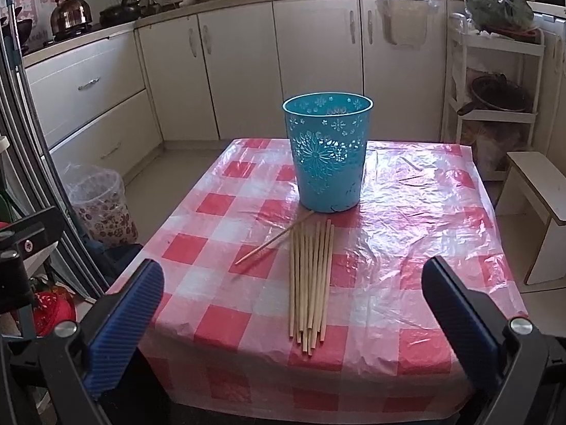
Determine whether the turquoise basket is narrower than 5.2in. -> Yes.
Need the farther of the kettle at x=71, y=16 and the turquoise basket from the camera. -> The kettle.
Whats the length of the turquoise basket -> 7.7in.
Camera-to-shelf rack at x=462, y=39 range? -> 36.1in.
